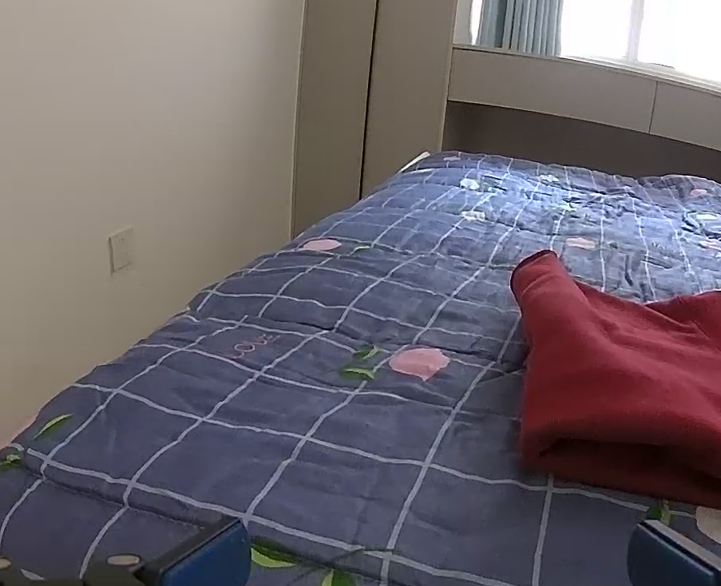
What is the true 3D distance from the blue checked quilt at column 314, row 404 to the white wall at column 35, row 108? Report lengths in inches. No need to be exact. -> About 41 inches.
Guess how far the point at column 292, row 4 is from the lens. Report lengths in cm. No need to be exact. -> About 191 centimeters.
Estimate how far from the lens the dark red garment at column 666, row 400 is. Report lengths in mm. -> About 281 millimeters.
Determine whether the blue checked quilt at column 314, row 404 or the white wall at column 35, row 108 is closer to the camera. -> The blue checked quilt.
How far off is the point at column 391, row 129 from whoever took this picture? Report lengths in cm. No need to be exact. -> About 205 centimeters.
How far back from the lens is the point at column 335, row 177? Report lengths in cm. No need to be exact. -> About 218 centimeters.
